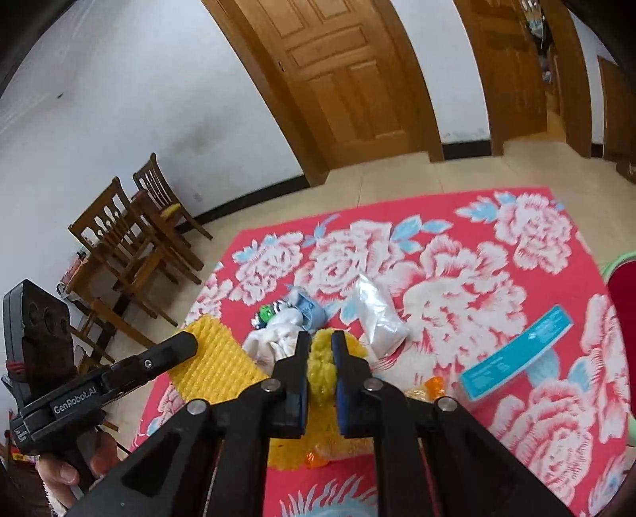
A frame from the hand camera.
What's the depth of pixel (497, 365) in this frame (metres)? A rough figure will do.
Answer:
0.1 metres.
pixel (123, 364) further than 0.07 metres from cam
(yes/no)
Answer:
Yes.
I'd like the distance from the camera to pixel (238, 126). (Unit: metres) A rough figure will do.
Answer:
1.4 metres.
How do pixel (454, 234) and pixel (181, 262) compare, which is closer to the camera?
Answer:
Pixel (454, 234).
